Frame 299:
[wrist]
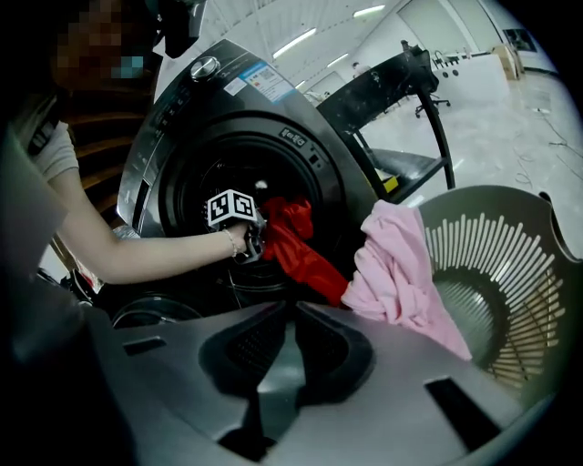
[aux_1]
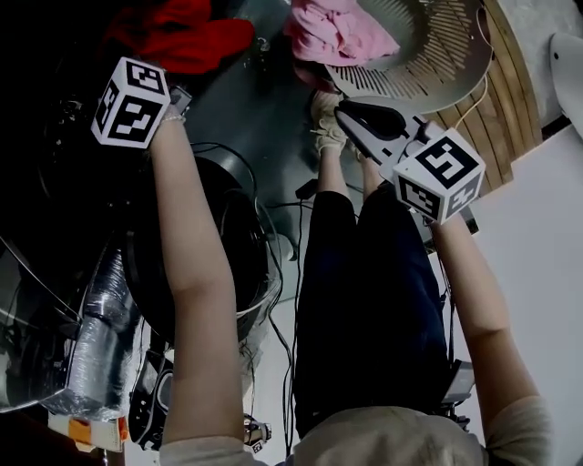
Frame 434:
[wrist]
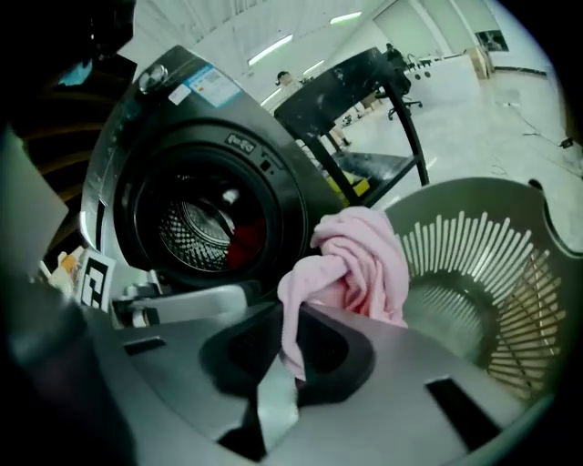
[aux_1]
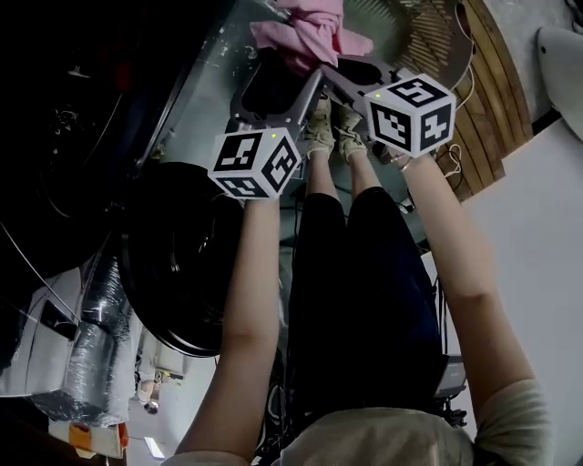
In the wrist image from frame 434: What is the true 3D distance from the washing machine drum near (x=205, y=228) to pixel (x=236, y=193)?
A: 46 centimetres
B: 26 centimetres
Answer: B
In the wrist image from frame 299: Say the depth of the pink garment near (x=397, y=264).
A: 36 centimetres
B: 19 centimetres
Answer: B
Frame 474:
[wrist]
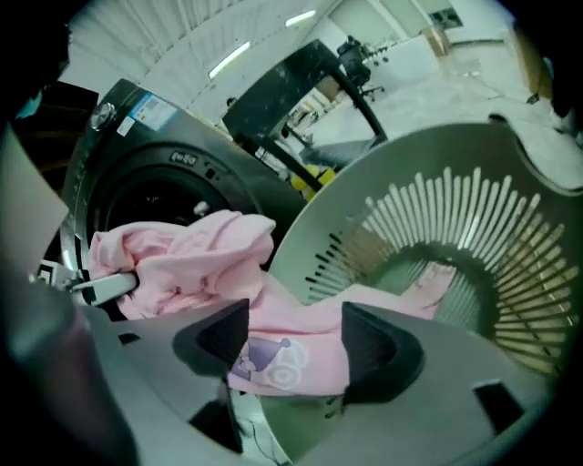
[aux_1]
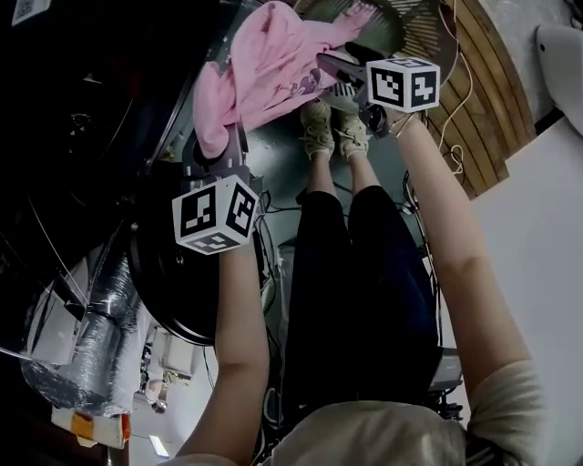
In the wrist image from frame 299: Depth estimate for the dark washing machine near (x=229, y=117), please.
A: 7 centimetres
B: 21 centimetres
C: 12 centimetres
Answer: B
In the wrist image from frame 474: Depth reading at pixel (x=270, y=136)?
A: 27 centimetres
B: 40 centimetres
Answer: B
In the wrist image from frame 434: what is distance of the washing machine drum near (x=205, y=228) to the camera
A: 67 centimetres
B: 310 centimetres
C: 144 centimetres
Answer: A
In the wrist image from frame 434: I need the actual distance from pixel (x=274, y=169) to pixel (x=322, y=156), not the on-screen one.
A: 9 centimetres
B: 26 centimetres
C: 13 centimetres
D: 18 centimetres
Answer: B
